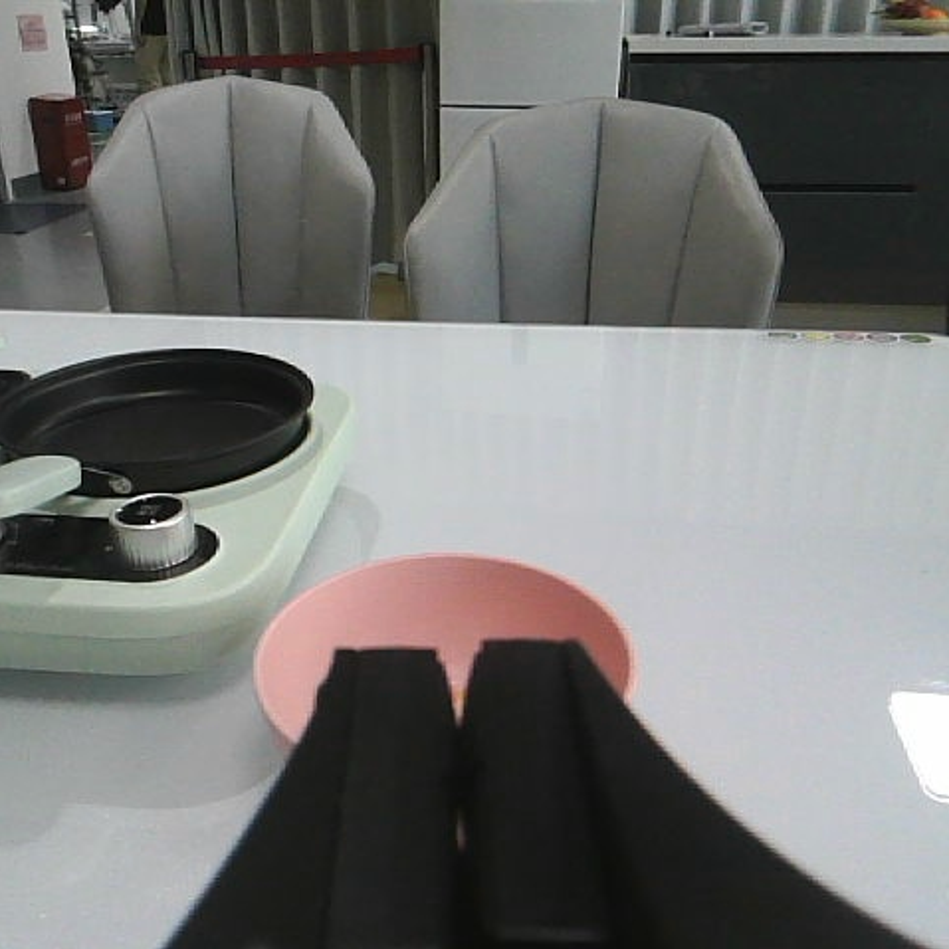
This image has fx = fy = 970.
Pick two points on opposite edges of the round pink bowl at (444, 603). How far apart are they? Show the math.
Actual size ≈ 13.0 cm
Edge pixels: (254, 662), (611, 613)
Size in pixels = sqrt((611 - 254)^2 + (662 - 613)^2) = 360 px
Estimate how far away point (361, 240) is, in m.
1.701
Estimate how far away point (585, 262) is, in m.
1.342
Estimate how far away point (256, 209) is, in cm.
178.4
